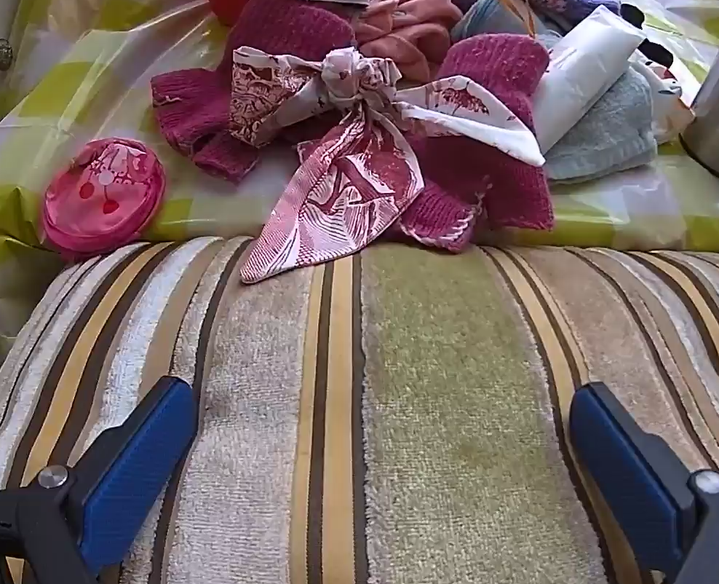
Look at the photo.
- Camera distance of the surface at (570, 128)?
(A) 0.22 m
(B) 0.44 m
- (A) 0.22 m
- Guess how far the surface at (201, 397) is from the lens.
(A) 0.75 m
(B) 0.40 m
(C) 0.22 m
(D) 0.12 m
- (D) 0.12 m
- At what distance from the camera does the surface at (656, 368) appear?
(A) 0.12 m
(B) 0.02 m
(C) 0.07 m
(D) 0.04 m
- (A) 0.12 m
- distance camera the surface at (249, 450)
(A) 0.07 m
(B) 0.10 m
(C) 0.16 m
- (B) 0.10 m
